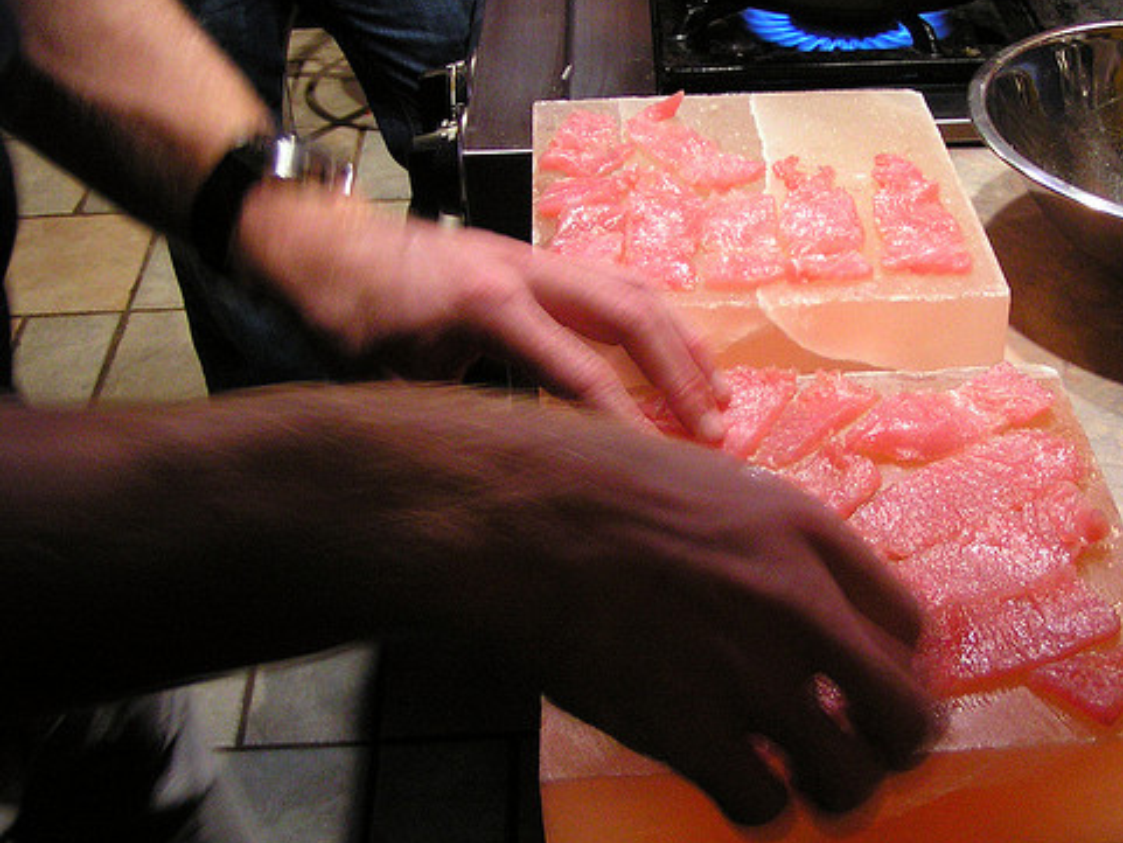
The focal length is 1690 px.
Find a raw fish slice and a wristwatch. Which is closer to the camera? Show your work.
Raw fish slice: pixel (967, 489), depth ≈ 56.8 cm
Wristwatch: pixel (250, 173), depth ≈ 64.7 cm
Compare the depths: 56.8 < 64.7
Answer: raw fish slice
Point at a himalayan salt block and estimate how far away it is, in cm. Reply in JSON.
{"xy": [932, 804], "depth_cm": 49.4}
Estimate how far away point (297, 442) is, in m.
0.41
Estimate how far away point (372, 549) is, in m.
0.40
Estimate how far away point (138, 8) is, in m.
0.69
